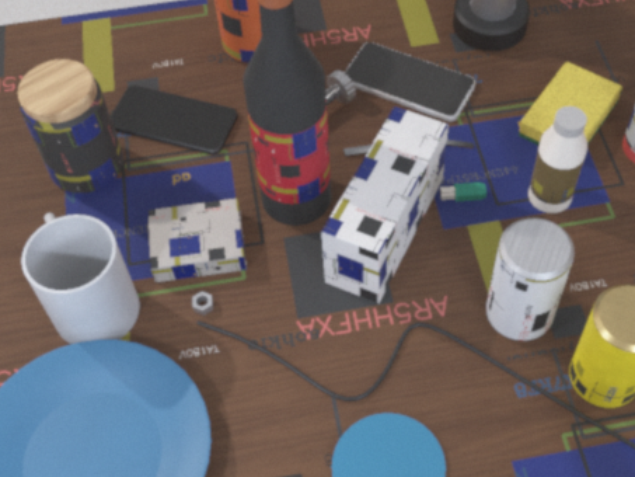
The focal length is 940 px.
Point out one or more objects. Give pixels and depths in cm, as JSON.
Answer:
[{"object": "phone", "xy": [410, 82], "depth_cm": 110.1}]

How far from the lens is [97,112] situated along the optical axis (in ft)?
3.159

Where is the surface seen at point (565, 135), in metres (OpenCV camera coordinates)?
(0.241, -0.100, 0.907)

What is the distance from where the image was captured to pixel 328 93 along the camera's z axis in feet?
3.519

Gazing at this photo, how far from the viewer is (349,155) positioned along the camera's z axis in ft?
3.455

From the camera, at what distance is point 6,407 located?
2.902 ft

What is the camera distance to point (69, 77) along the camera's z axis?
3.141ft

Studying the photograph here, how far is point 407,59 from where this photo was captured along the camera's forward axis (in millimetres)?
1121

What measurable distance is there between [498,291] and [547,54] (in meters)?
0.389

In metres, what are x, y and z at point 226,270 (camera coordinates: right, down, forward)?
(-0.094, 0.032, 0.971)

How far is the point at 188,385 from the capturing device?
2.897 ft

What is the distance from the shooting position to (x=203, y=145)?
3.481ft
